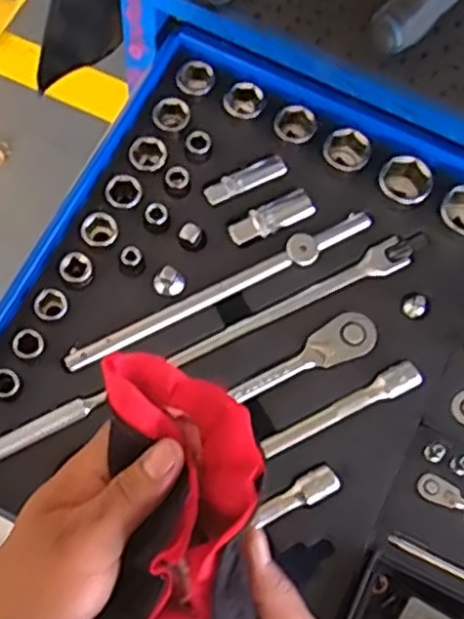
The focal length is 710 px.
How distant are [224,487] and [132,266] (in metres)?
0.249

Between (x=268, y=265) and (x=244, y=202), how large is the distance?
0.056 m

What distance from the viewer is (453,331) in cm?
52.9

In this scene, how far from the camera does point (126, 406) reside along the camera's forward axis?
0.311 metres

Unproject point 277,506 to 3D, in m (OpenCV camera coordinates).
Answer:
(0.031, 0.132, 0.469)

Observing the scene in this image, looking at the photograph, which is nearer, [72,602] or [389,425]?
[72,602]

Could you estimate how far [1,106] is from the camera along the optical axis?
180.4 cm

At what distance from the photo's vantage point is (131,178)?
21.29 inches

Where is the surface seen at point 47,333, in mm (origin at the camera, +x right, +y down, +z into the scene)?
(-128, 17, 490)

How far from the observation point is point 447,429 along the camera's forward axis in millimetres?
497

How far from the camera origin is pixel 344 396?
1.643 feet

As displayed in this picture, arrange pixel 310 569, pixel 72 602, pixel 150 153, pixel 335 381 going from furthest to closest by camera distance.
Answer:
pixel 150 153 → pixel 335 381 → pixel 310 569 → pixel 72 602

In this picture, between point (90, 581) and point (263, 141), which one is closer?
point (90, 581)

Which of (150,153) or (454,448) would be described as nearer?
(454,448)

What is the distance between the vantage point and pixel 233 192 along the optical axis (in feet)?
1.834

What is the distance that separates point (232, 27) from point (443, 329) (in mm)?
269

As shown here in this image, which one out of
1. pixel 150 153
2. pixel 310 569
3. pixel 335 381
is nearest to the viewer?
pixel 310 569

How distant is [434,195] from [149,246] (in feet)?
0.715

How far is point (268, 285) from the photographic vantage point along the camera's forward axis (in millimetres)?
530

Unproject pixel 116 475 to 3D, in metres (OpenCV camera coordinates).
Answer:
(-0.052, 0.075, 0.314)

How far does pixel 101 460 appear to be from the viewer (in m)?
0.324

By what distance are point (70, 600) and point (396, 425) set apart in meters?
0.279

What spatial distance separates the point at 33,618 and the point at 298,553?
21.2 cm
